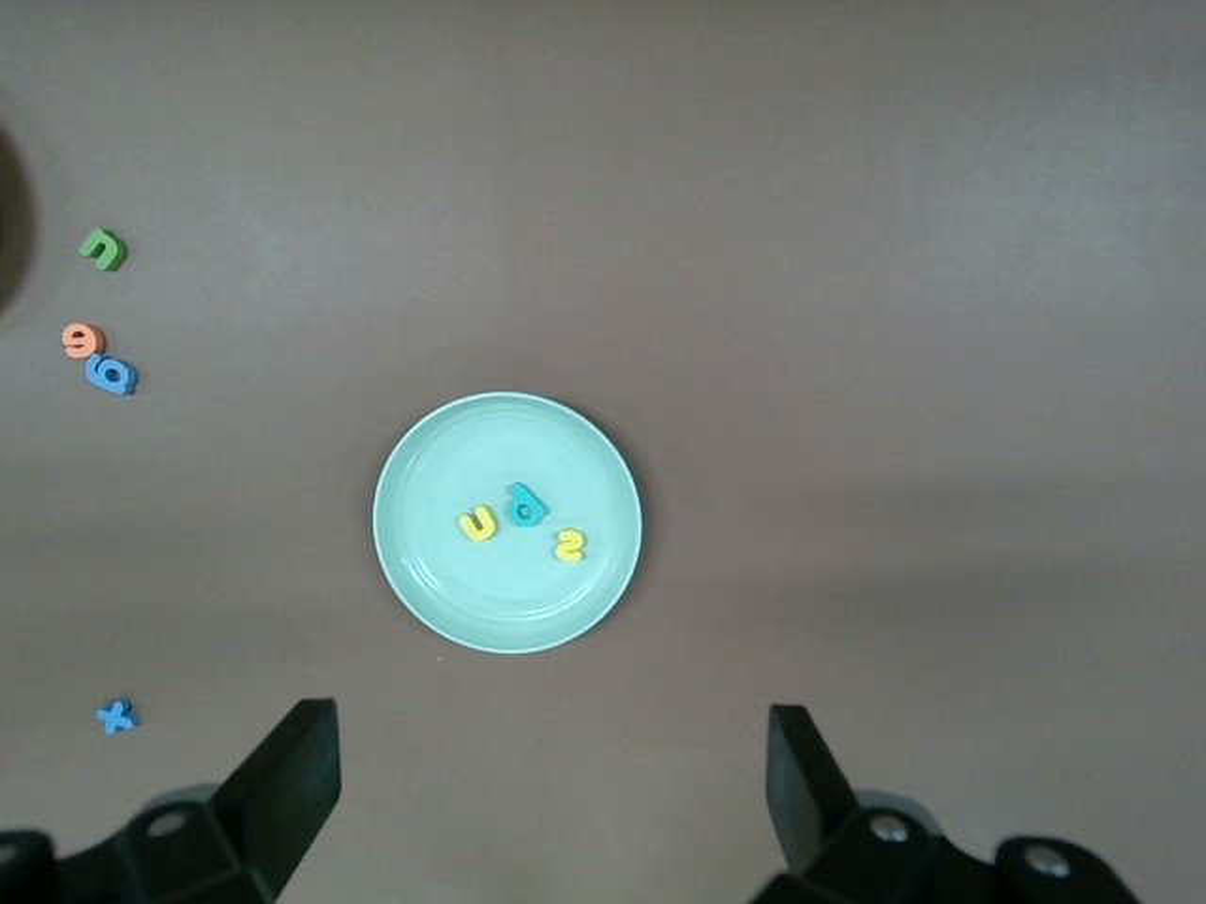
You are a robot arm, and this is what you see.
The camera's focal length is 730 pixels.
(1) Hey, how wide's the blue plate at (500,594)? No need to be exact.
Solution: I'd say 199 mm.
